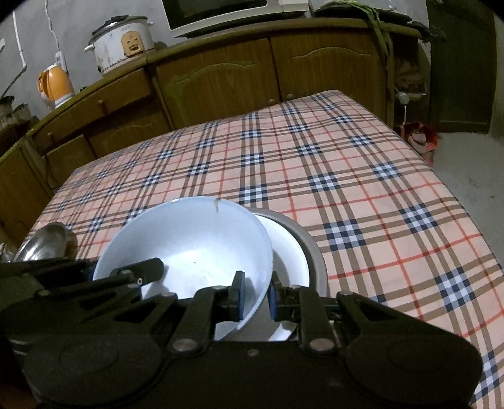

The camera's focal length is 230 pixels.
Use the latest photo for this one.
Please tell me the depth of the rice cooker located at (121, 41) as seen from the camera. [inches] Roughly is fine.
23 inches
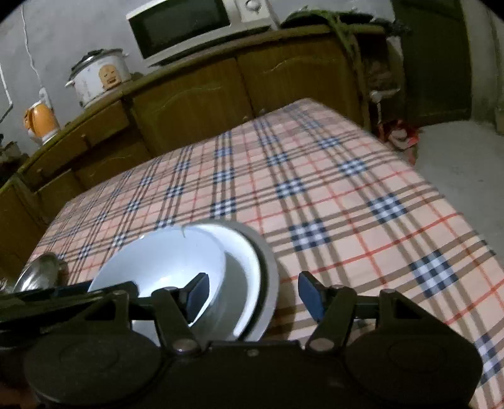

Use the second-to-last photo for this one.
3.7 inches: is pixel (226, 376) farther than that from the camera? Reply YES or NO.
NO
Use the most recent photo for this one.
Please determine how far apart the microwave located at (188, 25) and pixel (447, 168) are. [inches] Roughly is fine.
51 inches
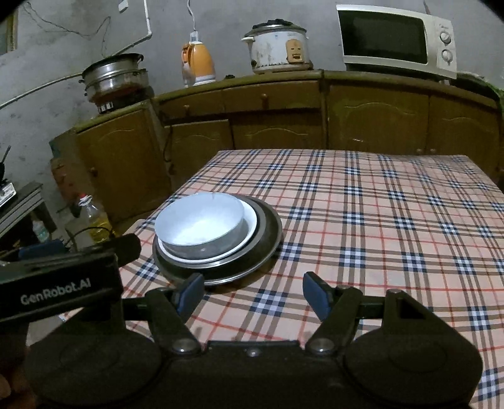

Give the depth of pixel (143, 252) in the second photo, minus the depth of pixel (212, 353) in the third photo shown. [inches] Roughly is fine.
5 inches
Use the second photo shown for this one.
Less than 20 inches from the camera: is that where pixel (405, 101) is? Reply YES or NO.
NO
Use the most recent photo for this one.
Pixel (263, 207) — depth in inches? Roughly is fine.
16 inches
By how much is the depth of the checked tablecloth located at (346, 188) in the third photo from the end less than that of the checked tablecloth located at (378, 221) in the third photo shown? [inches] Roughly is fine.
3 inches
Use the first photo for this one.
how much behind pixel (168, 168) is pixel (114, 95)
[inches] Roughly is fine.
7 inches
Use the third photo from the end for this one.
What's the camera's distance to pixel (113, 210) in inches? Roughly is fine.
15 inches
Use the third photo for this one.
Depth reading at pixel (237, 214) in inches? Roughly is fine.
13 inches
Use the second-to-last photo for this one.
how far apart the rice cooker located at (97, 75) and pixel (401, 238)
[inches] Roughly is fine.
42 inches
